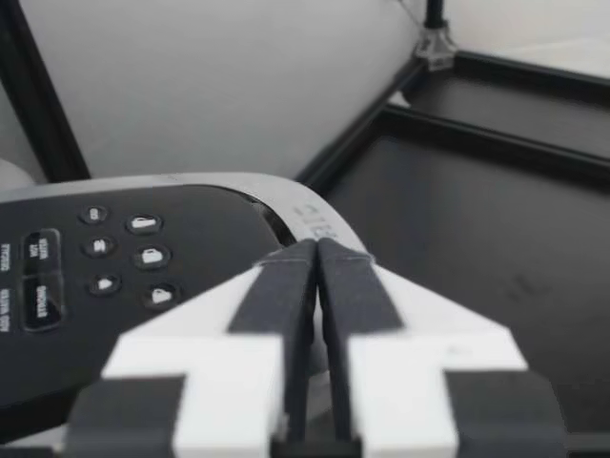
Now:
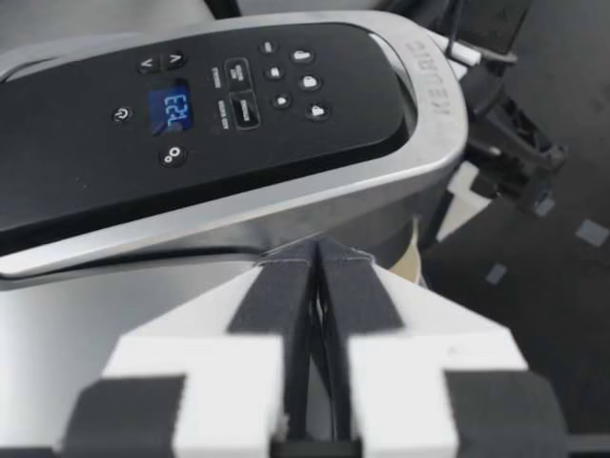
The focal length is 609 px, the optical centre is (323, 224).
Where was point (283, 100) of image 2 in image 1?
[107, 283]
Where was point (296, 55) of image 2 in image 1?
[136, 223]
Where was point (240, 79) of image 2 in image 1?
[43, 258]
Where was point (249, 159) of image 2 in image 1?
[35, 379]
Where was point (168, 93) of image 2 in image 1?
out of view
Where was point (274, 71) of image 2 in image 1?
[98, 244]
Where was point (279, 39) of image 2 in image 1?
[113, 204]
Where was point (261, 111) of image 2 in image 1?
[69, 300]
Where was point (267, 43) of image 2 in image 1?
[94, 209]
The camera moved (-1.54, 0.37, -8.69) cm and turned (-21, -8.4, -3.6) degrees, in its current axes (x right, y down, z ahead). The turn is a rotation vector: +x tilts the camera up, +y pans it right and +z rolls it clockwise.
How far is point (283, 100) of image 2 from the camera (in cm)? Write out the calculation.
Same point in image 1: (107, 283)
Lens distortion: small
Without the rotation = (107, 283) rotated by (21, 8.4, 3.6) degrees = (202, 46)
Parallax in x = 202 - 283 = -81 px
Pixels from centre = 202 - 323 = -121 px
Depth = (focal length * move right - pixels from centre * move ahead) / parallax = (609 * (-1.54) - (-121) * (-8.69)) / (-81) = (-937.86 - 1051.49) / (-81) = -1989.35 / (-81) = 24.6 cm
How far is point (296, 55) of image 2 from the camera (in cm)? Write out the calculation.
Same point in image 1: (136, 223)
Lens distortion: small
Without the rotation = (136, 223) rotated by (21, 8.4, 3.6) degrees = (229, -17)
Parallax in y = -17 - 55 = -72 px
Pixels from centre = -17 - 224 = -241 px
Depth = (focal length * move down - pixels from centre * move ahead) / parallax = (609 * 0.37 - (-241) * (-8.69)) / (-72) = (225.33 - 2094.29) / (-72) = -1868.96 / (-72) = 26.0 cm
